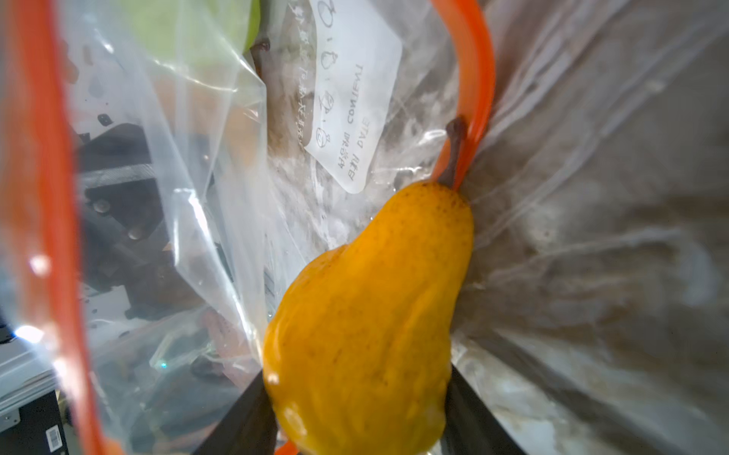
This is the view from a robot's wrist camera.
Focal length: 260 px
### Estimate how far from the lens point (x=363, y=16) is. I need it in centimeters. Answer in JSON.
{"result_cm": 9}

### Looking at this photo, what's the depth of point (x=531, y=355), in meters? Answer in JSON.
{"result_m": 0.09}

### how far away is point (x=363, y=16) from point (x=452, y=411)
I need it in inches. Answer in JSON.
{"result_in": 5}

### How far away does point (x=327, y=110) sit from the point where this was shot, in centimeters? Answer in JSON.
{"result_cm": 13}

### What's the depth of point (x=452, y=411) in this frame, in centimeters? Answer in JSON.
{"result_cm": 8}

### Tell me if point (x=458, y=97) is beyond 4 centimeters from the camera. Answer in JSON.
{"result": true}

